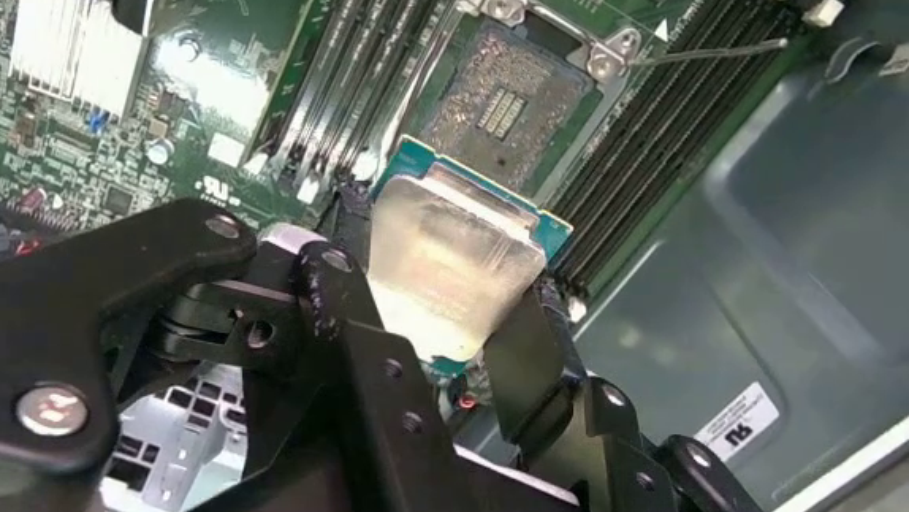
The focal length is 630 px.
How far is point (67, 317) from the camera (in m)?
0.07
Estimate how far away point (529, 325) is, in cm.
14.4
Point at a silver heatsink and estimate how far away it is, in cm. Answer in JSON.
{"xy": [73, 54], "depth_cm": 23.8}
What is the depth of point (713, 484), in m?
0.10
